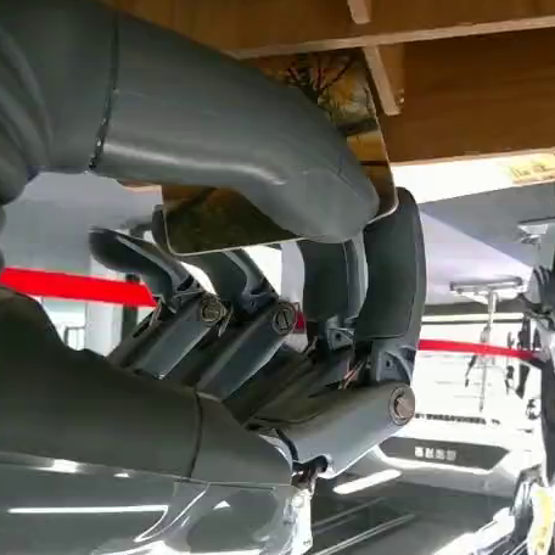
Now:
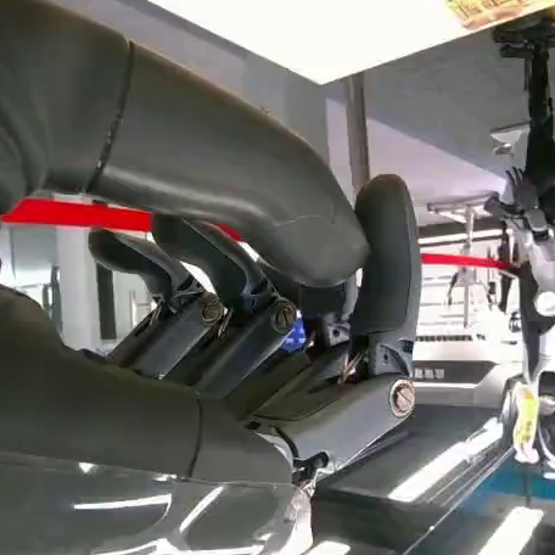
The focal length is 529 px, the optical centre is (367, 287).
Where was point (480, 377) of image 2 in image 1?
[492, 463]
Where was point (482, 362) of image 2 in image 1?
[495, 447]
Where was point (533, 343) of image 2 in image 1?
[552, 445]
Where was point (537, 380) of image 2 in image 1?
out of view
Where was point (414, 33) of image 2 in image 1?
[465, 182]
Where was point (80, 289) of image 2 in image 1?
[104, 341]
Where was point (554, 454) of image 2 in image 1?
out of view
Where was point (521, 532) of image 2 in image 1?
out of view
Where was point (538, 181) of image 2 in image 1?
out of view
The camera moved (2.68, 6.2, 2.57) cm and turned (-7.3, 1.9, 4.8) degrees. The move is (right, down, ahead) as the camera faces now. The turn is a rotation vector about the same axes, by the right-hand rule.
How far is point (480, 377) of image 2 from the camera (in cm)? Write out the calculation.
Same point in image 1: (492, 463)
Lens distortion: small
With the camera's turn undone = (492, 463) rotated by (7.3, -1.9, -4.8) degrees = (481, 380)
Shift in y = 380 − 377 = 3 px, too small to triangulate
Depth by eye ≈ 752.5 cm
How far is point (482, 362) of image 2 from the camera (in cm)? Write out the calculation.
Same point in image 1: (495, 447)
Lens distortion: small
With the camera's turn undone = (495, 447) rotated by (7.3, -1.9, -4.8) degrees = (483, 365)
Shift in y = 365 − 362 = 3 px, too small to triangulate
Depth by eye ≈ 747.4 cm
